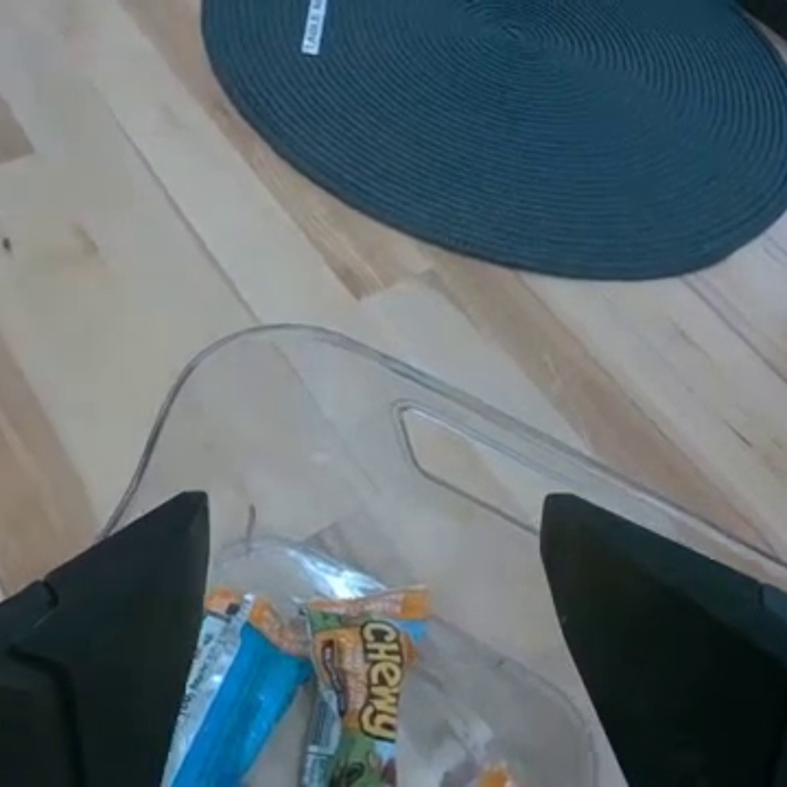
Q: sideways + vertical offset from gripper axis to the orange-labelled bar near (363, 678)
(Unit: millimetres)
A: 5 millimetres to the right and 97 millimetres down
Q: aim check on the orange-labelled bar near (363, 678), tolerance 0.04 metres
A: nope
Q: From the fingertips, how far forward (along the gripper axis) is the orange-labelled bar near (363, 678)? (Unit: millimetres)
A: 73 millimetres
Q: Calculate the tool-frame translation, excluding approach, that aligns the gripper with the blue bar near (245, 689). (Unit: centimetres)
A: 3.0 centimetres to the left and 9.7 centimetres down
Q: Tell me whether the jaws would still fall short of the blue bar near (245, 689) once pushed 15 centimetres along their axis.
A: nope
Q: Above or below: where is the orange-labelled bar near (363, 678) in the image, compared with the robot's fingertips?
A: below
